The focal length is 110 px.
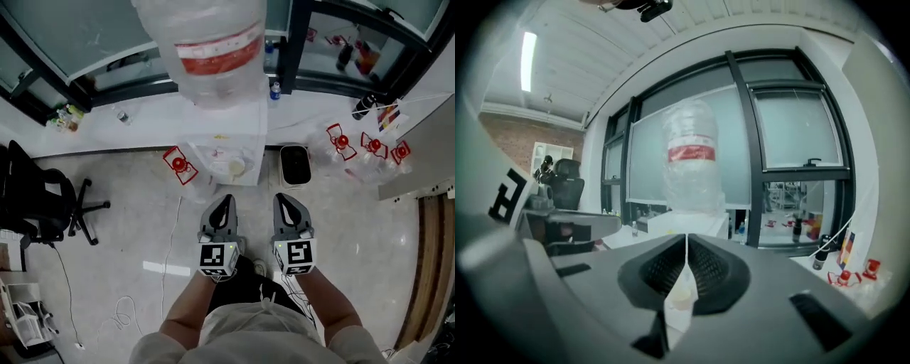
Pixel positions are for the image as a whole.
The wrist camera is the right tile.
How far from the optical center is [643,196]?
137.4cm

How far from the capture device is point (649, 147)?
1344 millimetres

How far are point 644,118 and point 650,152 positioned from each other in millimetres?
627

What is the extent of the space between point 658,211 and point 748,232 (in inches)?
39.99

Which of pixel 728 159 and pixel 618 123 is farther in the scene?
pixel 618 123

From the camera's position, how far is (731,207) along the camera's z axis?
0.852 meters

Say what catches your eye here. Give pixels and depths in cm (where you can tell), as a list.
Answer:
- bottle (693, 164): 38.0 cm
- cup (679, 295)

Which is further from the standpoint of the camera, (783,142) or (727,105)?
(727,105)

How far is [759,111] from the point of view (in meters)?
0.726

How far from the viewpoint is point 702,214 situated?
0.417 m

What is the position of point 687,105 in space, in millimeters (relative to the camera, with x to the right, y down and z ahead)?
(11, -313, 393)

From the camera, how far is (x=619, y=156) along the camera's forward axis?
1715 mm

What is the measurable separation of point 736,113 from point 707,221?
97.4 cm

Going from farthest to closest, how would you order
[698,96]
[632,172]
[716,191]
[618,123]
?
[618,123] → [632,172] → [698,96] → [716,191]

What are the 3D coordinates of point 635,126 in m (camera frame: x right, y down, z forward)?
(-0.804, -0.873, 1.541)

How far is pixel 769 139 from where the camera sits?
70.8 cm

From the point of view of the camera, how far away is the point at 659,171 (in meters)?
1.241

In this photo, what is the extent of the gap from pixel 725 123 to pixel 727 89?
0.429 metres
